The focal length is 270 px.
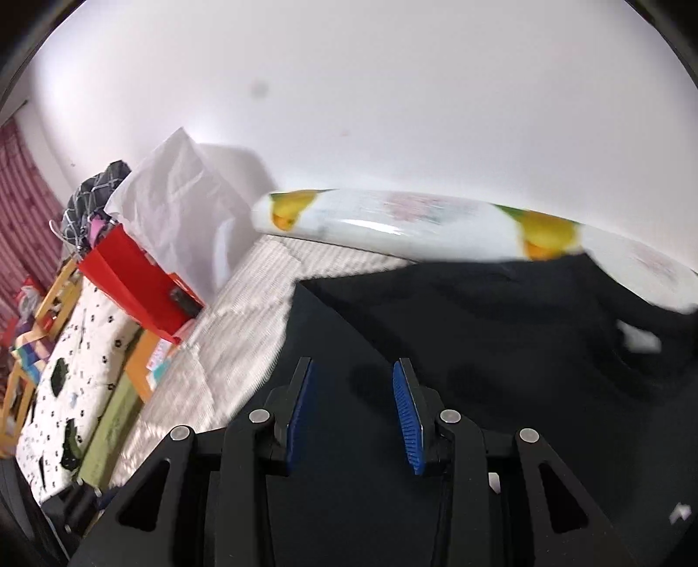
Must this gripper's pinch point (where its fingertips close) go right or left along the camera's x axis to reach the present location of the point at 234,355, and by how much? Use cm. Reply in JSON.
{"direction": "left", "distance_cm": 10.9}

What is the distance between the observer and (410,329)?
0.17m

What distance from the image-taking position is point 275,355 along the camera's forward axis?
0.22m

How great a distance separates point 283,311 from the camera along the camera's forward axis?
243 mm

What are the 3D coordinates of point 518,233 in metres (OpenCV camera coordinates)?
(0.128, -0.050, 0.179)

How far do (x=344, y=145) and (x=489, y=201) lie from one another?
0.13 metres

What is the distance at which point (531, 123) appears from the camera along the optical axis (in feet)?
0.40

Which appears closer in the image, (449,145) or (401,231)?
(449,145)

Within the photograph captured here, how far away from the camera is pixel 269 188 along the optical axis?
293mm

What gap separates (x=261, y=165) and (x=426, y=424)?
0.30 meters

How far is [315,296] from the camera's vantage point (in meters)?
0.23

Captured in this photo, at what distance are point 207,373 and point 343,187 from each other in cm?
22.0

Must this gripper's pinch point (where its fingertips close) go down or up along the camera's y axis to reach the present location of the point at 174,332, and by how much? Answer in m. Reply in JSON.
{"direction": "down", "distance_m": 0.032}

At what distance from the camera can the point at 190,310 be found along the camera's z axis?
0.47 metres

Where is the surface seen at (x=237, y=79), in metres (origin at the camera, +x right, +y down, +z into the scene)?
(-0.115, -0.216, 0.183)

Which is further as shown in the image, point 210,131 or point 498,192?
point 210,131

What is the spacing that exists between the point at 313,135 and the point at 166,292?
0.41 metres

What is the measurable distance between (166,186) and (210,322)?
172 millimetres

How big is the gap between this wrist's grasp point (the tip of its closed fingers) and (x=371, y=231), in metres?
0.13

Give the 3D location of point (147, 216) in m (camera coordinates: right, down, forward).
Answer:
(-0.254, -0.100, 0.252)

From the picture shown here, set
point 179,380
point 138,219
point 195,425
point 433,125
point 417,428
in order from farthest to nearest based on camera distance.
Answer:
point 138,219
point 179,380
point 195,425
point 433,125
point 417,428

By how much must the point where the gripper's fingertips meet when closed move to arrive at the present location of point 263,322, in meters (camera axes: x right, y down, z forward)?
(-0.084, -0.013, 0.111)

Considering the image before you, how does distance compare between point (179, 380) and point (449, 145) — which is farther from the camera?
point (179, 380)

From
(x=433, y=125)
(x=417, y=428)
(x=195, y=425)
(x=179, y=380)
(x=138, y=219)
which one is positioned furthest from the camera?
(x=138, y=219)

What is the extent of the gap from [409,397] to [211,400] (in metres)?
0.19

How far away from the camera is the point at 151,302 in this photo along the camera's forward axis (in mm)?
399

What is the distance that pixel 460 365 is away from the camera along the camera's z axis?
0.15m
